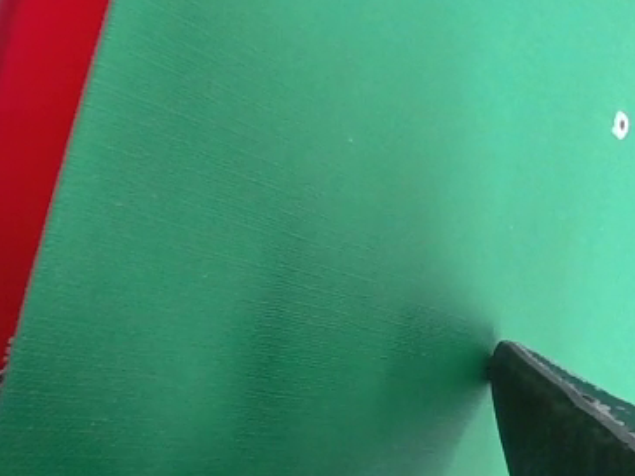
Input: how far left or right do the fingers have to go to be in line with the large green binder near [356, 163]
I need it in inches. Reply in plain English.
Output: Relative to the jaws, the side-to-side position of the large green binder near [356, 163] is 0.5 in to the right.
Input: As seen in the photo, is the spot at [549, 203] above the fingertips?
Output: Yes.
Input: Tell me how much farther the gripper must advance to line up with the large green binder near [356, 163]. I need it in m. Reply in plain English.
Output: To be level with the large green binder near [356, 163], the gripper must still advance 0.008 m.
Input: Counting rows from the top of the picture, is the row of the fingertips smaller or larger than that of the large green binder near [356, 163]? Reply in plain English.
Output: The row number is larger for the fingertips.
